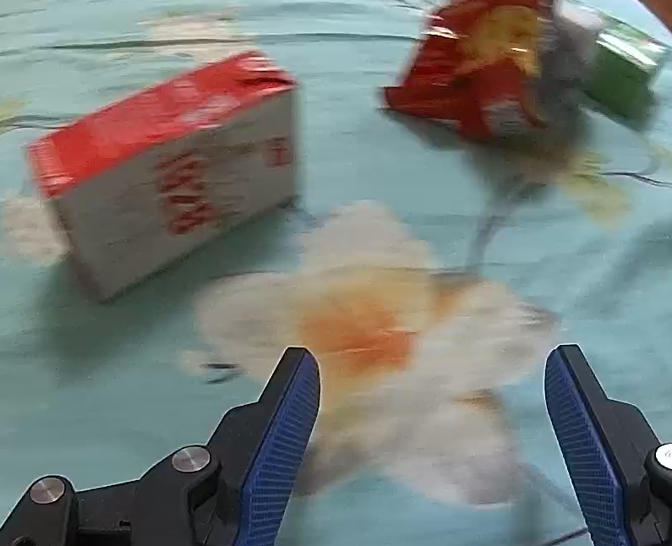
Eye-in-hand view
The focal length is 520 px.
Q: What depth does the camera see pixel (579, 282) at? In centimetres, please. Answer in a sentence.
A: The depth of pixel (579, 282) is 18.1 cm.
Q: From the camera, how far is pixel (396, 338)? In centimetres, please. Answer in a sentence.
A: The z-distance from the camera to pixel (396, 338) is 16.6 cm.
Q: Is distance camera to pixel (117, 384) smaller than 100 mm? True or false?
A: False.
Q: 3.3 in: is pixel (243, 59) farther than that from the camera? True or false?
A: True.
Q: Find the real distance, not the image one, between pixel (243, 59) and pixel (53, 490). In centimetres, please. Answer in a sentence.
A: The real-world distance between pixel (243, 59) and pixel (53, 490) is approximately 15.3 cm.
